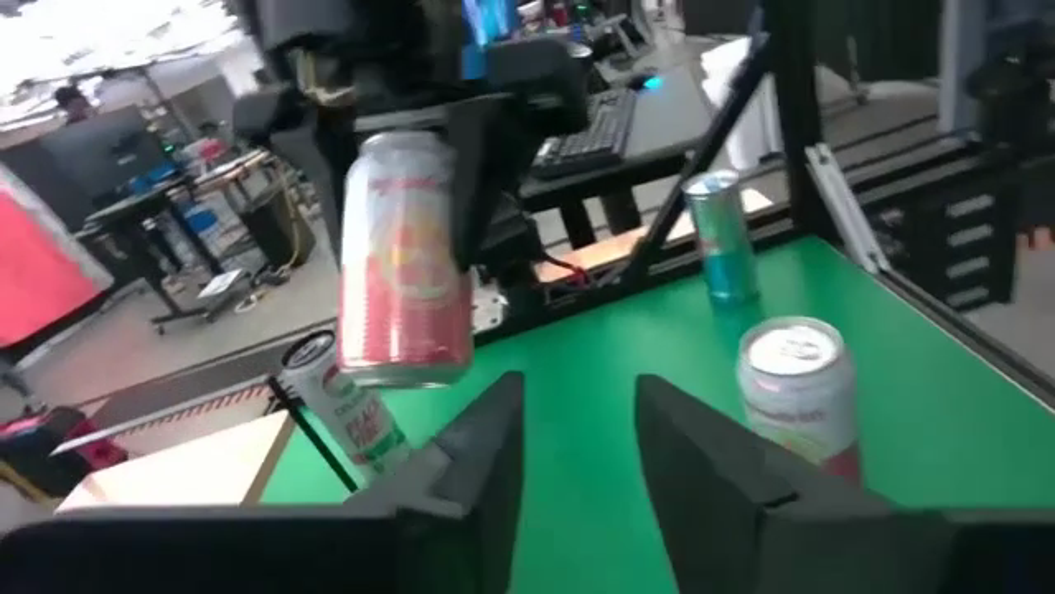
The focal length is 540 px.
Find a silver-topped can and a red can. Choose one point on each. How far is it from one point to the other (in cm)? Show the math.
Silver-topped can: at (797, 373), depth ≈ 29.9 cm
Red can: at (404, 319), depth ≈ 23.6 cm
Offset in the image plane ≈ 20.8 cm
Depth offset = 29.9 - 23.6 = 6.3 cm
Straight-line distance = √(offset in the image plane² + depth offset²) = √(20.8² + 6.3²) = 21.7 cm
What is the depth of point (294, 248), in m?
4.241
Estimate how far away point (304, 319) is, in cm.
327.3
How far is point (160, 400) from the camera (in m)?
2.980
